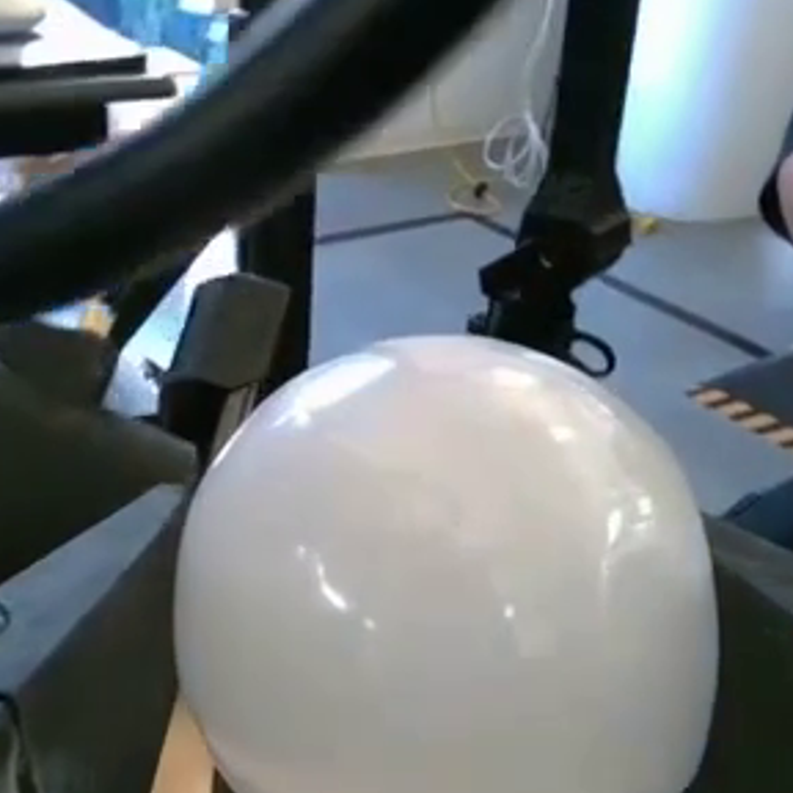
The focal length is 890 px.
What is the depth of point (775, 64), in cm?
251.7
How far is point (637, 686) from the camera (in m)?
0.078
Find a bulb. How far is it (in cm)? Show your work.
Position in the image: (444, 618)
Edges: (177, 596), (711, 596)
Size in pixels = 711 - 177 = 534 px
True size ~ 5.0 cm
Distance = focal length * true size / size in pixels = 890 * 5.0 / 534 = 8.3 cm
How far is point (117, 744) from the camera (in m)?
0.076
